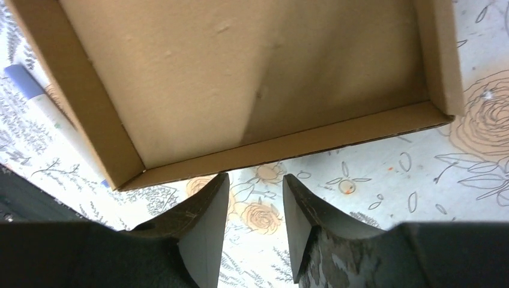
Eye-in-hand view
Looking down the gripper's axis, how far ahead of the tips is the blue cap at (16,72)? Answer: 10 cm
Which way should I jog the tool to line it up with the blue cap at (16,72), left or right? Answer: Left
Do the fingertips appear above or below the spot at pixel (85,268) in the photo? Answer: Above
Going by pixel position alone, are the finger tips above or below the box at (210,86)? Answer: Below
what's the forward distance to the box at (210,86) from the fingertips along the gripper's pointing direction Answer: 5 cm
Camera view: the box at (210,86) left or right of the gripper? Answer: Left
